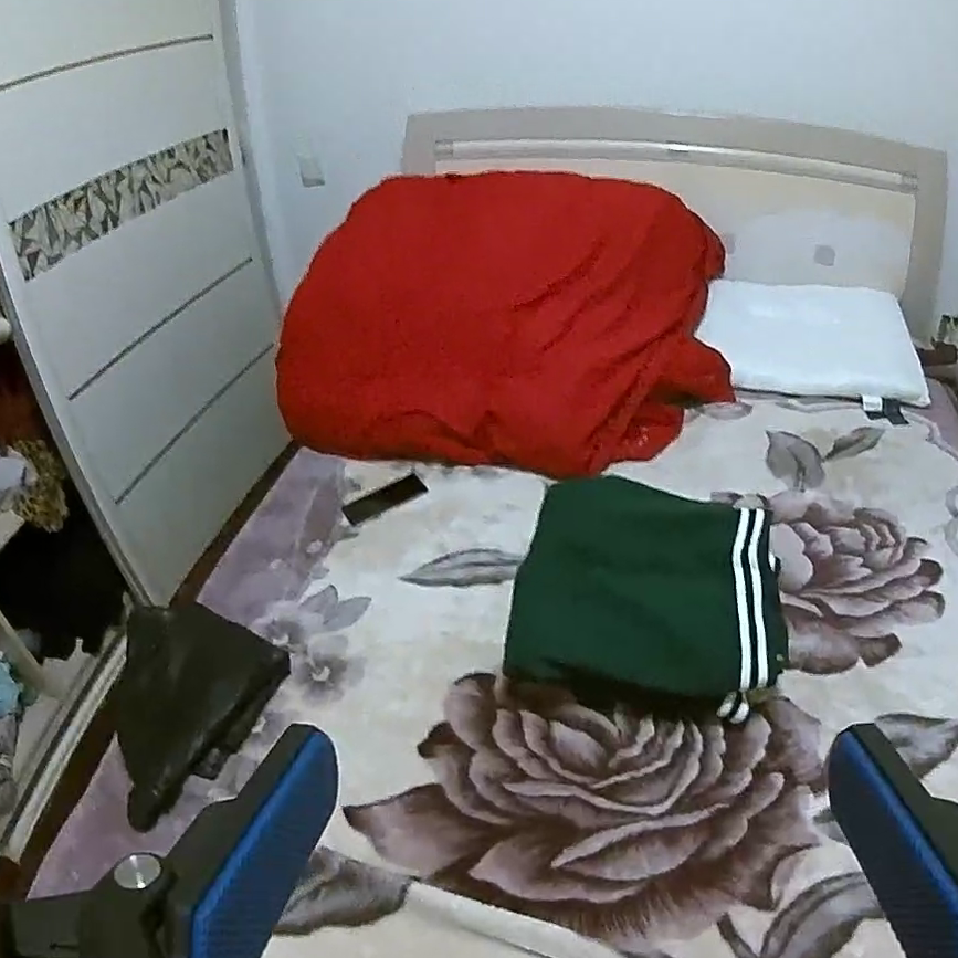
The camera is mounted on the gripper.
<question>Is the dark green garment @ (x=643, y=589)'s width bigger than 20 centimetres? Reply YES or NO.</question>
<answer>YES.</answer>
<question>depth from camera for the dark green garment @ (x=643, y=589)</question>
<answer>It's roughly 74.9 centimetres from the lens.</answer>
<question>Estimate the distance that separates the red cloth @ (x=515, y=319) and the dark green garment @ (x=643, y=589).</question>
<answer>It comes to 59.4 centimetres.</answer>
